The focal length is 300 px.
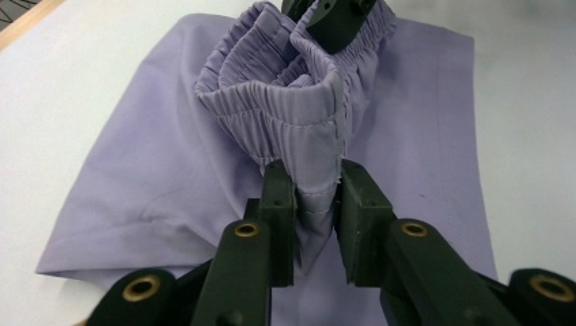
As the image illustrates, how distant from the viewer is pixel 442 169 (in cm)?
16.1

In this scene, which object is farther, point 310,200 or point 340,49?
point 340,49

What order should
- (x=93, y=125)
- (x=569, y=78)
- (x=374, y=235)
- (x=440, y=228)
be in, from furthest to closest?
(x=93, y=125)
(x=569, y=78)
(x=440, y=228)
(x=374, y=235)

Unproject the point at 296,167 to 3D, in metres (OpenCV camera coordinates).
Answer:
(0.003, 0.001, 0.088)

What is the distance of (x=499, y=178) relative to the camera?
0.503 ft

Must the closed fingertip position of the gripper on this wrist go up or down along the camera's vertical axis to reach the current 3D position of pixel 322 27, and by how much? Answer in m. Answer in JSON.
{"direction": "up", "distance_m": 0.056}

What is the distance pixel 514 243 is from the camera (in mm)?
135

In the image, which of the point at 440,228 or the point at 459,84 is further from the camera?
the point at 459,84

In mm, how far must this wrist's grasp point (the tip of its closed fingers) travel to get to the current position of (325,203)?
24

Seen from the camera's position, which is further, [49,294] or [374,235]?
[49,294]

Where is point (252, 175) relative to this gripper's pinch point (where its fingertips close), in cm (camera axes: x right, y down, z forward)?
(-2.5, -0.2, 1.3)

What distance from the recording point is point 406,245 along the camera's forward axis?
0.207ft

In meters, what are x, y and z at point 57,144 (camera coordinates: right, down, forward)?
(-0.168, -0.014, 0.214)

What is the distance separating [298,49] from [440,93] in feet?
0.400

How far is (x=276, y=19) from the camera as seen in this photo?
0.376ft

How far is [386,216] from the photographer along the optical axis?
74mm

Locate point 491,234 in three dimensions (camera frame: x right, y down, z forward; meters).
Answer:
(0.097, 0.034, 0.139)

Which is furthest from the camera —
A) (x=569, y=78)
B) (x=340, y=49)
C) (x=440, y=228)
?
(x=569, y=78)

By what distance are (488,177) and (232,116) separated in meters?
0.138

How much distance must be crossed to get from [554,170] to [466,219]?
0.184ft

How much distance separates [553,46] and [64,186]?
339 millimetres

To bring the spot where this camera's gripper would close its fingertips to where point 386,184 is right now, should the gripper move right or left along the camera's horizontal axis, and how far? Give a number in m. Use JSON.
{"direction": "right", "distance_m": 0.044}

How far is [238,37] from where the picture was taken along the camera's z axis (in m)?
0.120

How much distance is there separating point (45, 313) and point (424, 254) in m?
0.181

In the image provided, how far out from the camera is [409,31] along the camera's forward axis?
22.0 cm

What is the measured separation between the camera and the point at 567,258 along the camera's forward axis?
129 mm

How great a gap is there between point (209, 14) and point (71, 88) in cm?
13.9
